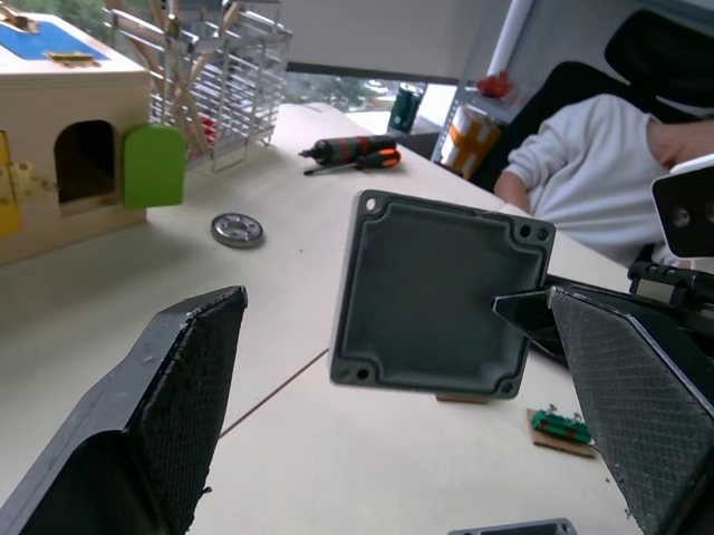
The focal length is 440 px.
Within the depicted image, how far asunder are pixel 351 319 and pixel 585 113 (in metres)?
1.04

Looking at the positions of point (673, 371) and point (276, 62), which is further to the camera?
point (276, 62)

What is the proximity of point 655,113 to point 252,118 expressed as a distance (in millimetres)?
1072

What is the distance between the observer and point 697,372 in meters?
0.06

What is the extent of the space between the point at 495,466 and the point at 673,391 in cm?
25.7

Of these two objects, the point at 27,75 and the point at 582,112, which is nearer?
the point at 27,75

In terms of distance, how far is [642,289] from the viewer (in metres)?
0.17

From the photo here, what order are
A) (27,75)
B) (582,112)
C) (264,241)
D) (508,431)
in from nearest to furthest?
(27,75)
(508,431)
(264,241)
(582,112)

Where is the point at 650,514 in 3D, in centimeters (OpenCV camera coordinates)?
(4.6, 3.9, 6.8)

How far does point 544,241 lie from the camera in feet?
0.52

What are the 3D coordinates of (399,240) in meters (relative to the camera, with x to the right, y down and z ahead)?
(0.014, -0.009, 0.146)

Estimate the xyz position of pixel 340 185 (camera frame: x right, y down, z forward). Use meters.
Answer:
(-0.020, -0.104, 0.569)

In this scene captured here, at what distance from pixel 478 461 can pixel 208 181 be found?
37.3cm

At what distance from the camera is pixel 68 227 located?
0.33 m

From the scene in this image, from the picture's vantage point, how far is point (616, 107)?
957mm

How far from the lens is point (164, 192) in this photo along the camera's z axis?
0.36 meters

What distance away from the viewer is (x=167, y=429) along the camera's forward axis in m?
0.06

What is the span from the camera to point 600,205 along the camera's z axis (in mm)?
940

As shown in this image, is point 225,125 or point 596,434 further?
point 225,125

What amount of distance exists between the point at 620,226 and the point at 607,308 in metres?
1.00

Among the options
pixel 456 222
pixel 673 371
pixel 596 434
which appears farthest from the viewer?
pixel 456 222

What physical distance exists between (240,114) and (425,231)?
401 millimetres

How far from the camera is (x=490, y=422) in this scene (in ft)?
1.04
